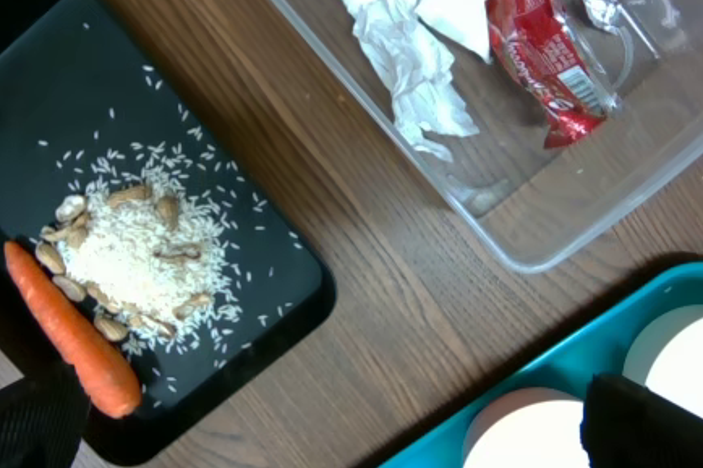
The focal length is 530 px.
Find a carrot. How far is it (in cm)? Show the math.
Pixel: (109, 381)
Edges: (13, 241), (130, 412)
Apparent span = sqrt((130 - 13)**2 + (412 - 241)**2) = 207 px
Real span ~ 13.2 cm
Depth = focal length * real span / apparent span = 530 * 13.2 / 207 = 33.8 cm
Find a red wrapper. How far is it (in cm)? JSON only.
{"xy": [533, 46], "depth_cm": 30.9}
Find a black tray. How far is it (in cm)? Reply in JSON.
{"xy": [18, 78], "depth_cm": 33.1}
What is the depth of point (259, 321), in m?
0.35
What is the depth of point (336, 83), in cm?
33.4
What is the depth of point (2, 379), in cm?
35.7
